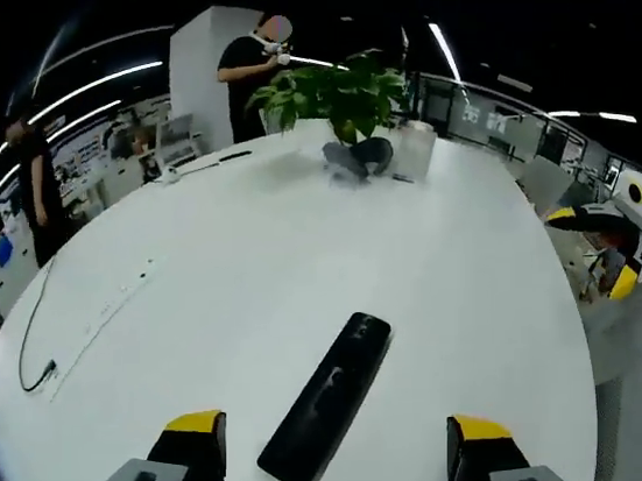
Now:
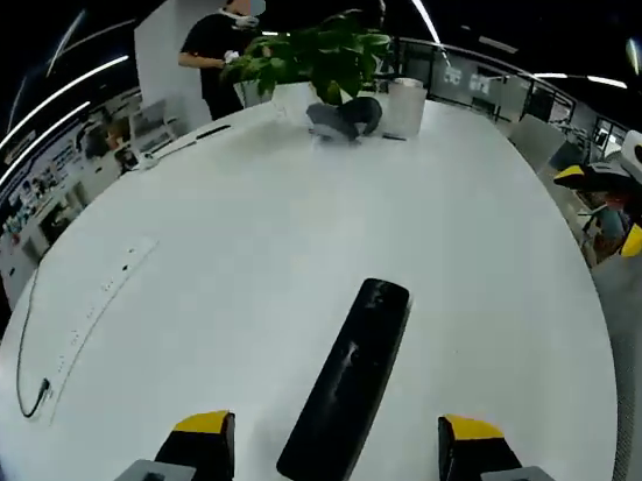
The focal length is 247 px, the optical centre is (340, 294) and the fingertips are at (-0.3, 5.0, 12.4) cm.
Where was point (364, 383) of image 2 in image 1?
[342, 401]
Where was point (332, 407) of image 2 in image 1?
[311, 417]
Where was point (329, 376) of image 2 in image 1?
[311, 392]
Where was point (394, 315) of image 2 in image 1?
[375, 345]
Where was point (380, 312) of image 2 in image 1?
[363, 343]
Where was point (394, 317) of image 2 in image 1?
[375, 347]
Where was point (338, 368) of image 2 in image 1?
[320, 387]
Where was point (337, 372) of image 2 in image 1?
[318, 389]
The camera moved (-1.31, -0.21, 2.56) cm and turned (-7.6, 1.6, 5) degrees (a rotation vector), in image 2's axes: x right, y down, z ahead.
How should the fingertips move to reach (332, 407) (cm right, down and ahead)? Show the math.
Same point in image 1: (311, 417)
Lens distortion: too large to triangulate
Depth ≈ 13.4 cm
Right of the camera ≈ -0.5 cm
Down from the camera ≈ 6.6 cm
From the fingertips = (right, down, depth) − fingertips = (-0.5, 6.6, 13.4) − (-0.3, 5.0, 12.4) = (-0.2, 1.6, 1.0) cm
Between the fingers? maybe
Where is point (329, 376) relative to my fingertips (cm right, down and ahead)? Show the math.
Same point in image 1: (311, 392)
Lens distortion: too large to triangulate
Depth ≈ 14.5 cm
Right of the camera ≈ -0.7 cm
Down from the camera ≈ 5.0 cm
From the fingertips = (right, down, depth) − fingertips = (-0.7, 5.0, 14.5) − (-0.3, 5.0, 12.4) = (-0.4, 0.0, 2.1) cm
Between the fingers? no
